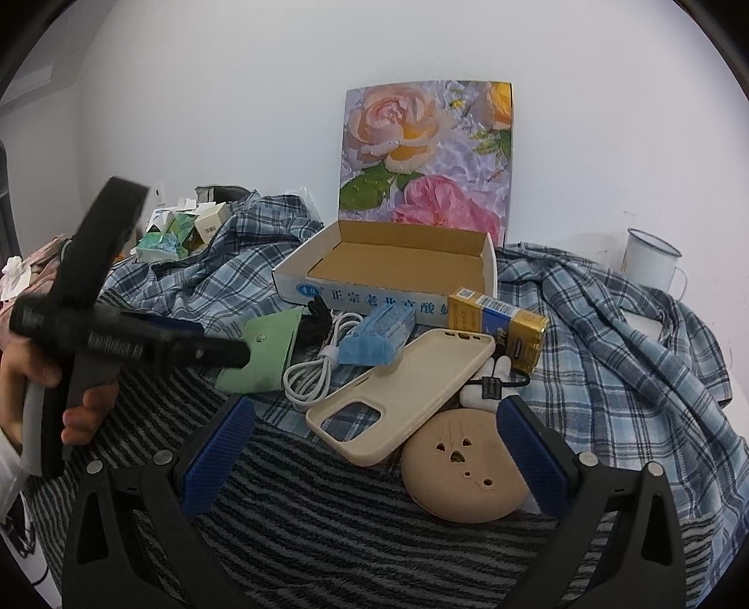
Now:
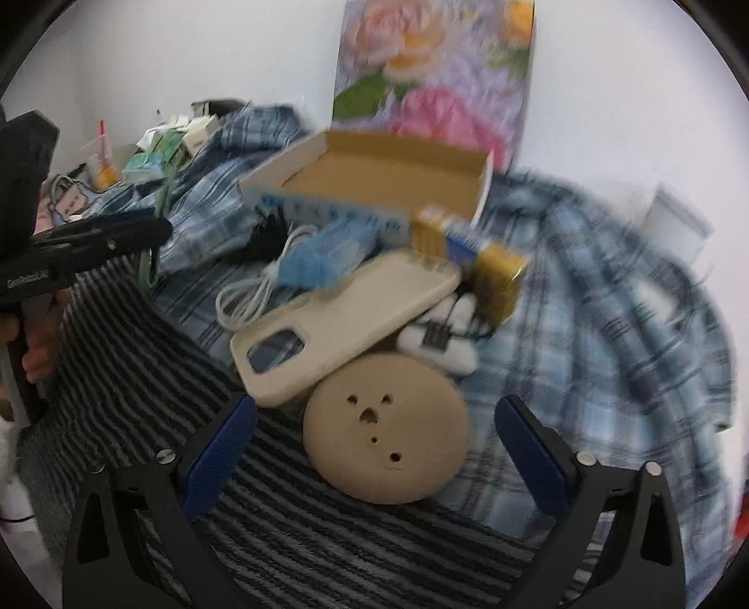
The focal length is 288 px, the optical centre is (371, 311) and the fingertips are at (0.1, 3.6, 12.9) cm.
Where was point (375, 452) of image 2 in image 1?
[470, 483]
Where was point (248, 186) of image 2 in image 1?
[282, 276]
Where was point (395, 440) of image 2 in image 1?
[483, 470]
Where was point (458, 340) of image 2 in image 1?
[508, 389]
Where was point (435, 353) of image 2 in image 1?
[493, 402]
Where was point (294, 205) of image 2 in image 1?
[332, 293]
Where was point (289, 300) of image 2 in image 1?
[351, 377]
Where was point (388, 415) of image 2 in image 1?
[471, 454]
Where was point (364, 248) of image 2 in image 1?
[408, 328]
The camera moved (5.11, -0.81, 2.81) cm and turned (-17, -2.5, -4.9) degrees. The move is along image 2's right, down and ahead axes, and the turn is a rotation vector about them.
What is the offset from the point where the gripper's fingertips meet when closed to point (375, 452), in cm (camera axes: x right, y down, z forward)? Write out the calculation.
Same point in image 1: (470, 483)
Lens distortion: too large to triangulate
Depth ~ 11.8 cm
Right of the camera ~ 0.2 cm
Down from the camera ~ 6.3 cm
From the fingertips = (right, down, depth) - fingertips = (0.2, 6.3, 11.8) - (0.1, 3.6, 12.9) = (0.1, 2.7, -1.1) cm
If I closed now, would that point be between the fingertips? no
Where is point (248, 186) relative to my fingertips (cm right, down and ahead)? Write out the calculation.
Same point in image 1: (282, 276)
Lens distortion: too large to triangulate
Depth ~ 25.8 cm
Right of the camera ~ -12.7 cm
Down from the camera ~ -12.9 cm
From the fingertips = (right, down, depth) - fingertips = (-12.7, -12.9, 25.8) - (0.1, 3.6, 12.9) = (-12.8, -16.5, 12.9) cm
If I closed now, would that point be between the fingertips? no
